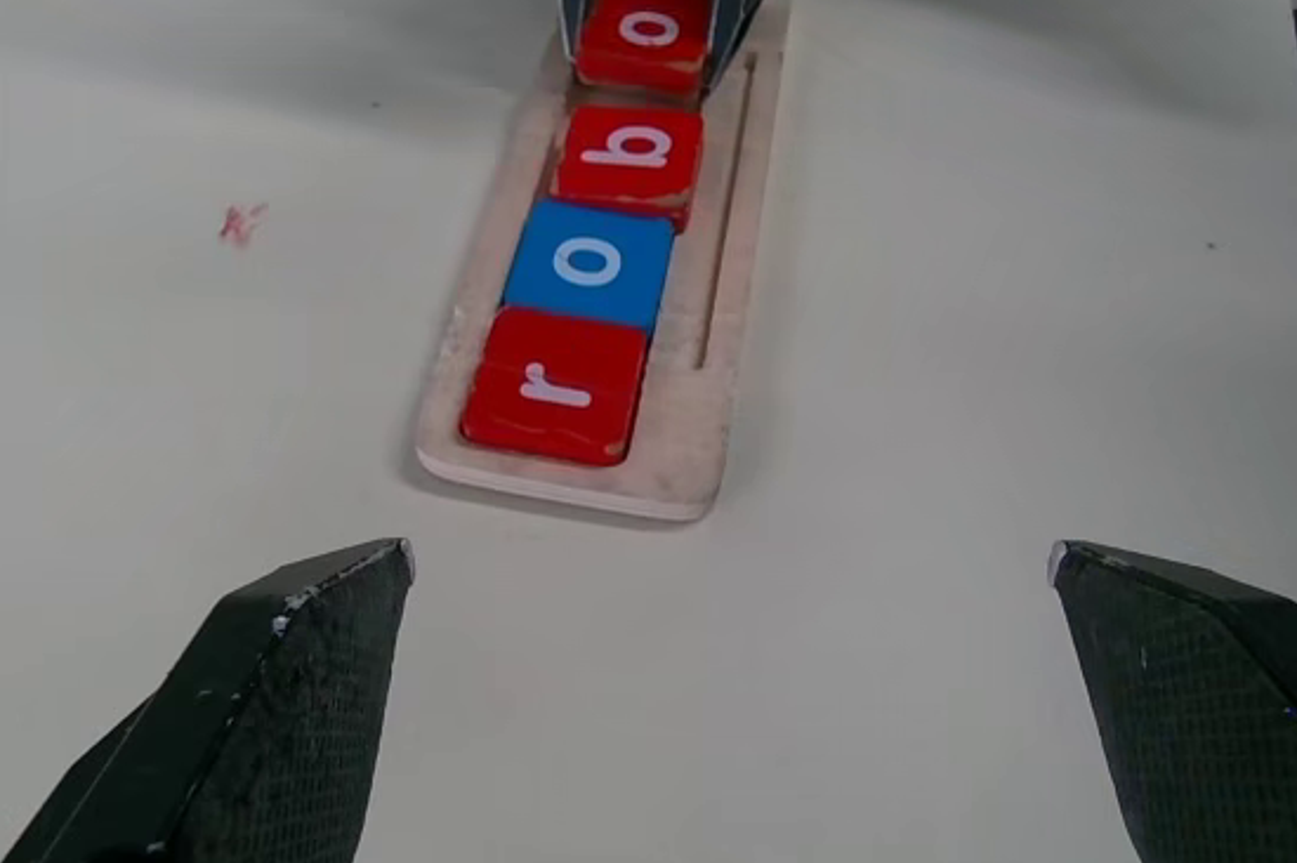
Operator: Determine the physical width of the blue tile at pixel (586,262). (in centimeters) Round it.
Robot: Approximately 3 centimeters.
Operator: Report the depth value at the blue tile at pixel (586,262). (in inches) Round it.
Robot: Approximately 8 inches.
